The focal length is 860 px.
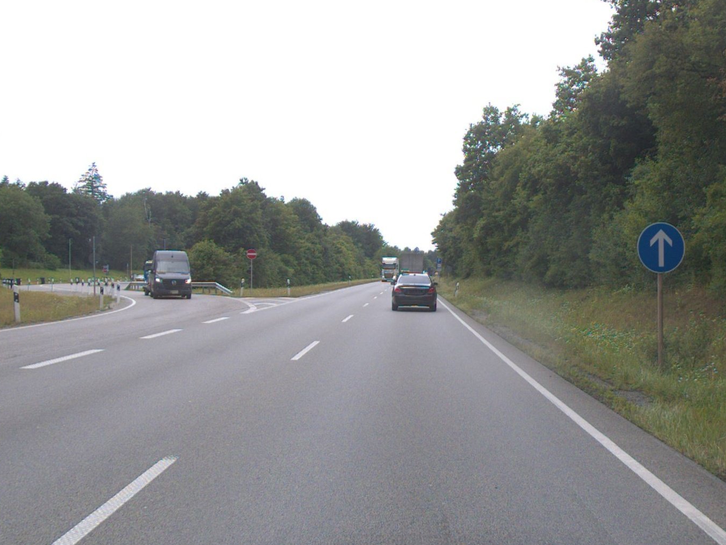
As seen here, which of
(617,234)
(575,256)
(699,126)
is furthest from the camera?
(575,256)

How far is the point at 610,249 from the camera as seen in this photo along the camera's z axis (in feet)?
98.2

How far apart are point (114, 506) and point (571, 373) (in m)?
8.78

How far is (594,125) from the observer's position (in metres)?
34.4

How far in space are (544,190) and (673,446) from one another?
34583mm

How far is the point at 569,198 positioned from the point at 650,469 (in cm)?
3226

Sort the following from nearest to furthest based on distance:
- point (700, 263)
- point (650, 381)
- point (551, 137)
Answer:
point (650, 381), point (700, 263), point (551, 137)

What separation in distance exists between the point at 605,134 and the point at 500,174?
19787 mm

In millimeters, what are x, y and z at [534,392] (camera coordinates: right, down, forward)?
(2148, 1428, 10712)

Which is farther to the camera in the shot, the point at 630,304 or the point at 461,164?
the point at 461,164

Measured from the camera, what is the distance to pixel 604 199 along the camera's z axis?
31803 mm

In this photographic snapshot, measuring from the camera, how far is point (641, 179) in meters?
29.2

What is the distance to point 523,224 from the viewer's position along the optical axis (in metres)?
51.6

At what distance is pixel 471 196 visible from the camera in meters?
64.7

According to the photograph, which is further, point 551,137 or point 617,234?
point 551,137

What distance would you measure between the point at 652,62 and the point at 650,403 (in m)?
13.8

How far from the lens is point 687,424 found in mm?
7751

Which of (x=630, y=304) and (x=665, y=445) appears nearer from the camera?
(x=665, y=445)

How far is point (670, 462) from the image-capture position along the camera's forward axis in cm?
675

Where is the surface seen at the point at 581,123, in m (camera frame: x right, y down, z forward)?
(9.14, -5.96, 35.67)

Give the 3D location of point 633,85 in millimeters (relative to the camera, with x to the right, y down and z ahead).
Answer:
(6804, -4488, 21357)

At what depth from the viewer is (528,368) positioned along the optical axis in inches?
522

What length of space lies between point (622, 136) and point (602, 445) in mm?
27612
